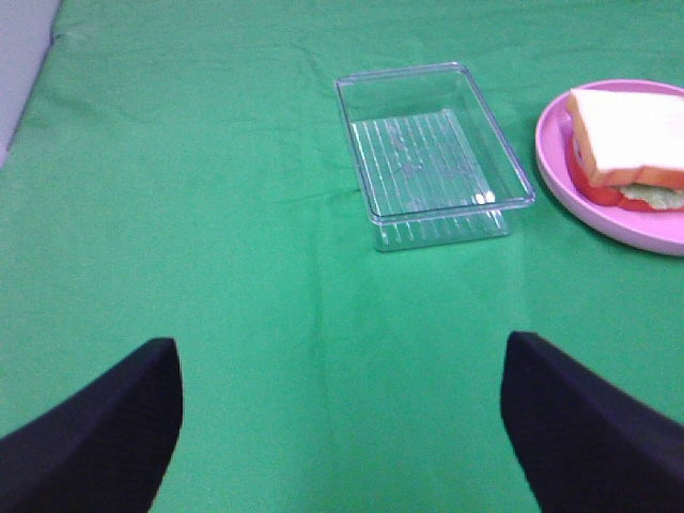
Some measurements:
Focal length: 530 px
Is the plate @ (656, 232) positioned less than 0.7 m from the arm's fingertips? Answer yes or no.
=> Yes.
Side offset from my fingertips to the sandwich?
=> 0.24 m to the right.
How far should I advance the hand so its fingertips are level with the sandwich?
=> 0.33 m.
